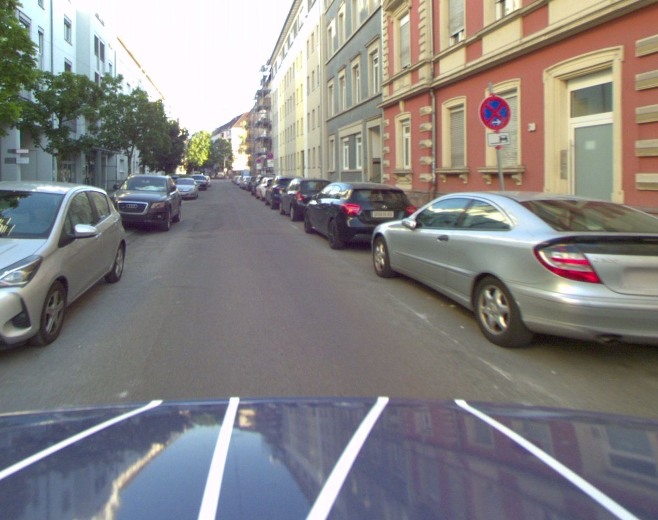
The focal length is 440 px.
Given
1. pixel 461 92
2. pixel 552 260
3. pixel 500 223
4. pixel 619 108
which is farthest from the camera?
pixel 461 92

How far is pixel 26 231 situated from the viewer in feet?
16.3

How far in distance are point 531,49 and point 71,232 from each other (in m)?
9.68

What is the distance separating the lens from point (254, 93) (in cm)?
5932

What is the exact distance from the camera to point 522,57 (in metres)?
10.2

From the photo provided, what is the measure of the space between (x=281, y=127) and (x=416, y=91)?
1383 inches

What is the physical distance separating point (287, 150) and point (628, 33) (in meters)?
38.0

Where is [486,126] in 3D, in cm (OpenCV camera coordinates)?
(247, -222, 759)

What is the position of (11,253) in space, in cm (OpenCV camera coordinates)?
(-304, -1, 375)

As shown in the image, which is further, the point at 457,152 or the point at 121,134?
the point at 121,134

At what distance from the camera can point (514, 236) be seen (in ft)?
14.6

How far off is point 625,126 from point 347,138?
1677cm

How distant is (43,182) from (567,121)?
25.0 meters

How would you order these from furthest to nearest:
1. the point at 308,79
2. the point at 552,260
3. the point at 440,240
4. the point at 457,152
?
the point at 308,79 → the point at 457,152 → the point at 440,240 → the point at 552,260

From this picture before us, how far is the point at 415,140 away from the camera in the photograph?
1539 centimetres

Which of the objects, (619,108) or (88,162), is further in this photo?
(88,162)

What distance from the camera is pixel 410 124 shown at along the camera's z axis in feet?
50.9

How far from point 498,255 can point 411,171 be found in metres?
11.8

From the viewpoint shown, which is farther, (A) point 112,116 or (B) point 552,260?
(A) point 112,116

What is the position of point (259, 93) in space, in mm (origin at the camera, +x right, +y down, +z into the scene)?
(-9316, -22147, 55567)

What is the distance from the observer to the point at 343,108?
80.1 feet

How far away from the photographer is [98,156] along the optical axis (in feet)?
96.8

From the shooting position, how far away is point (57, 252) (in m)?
4.10
